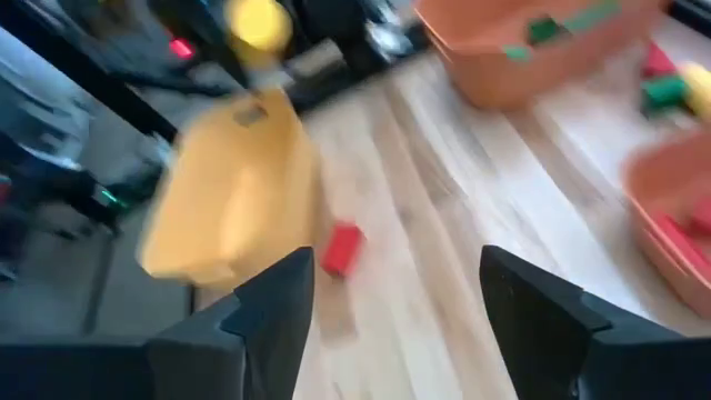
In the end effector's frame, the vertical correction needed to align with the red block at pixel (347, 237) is 14 centimeters down.
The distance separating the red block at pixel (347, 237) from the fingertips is 33 centimeters.
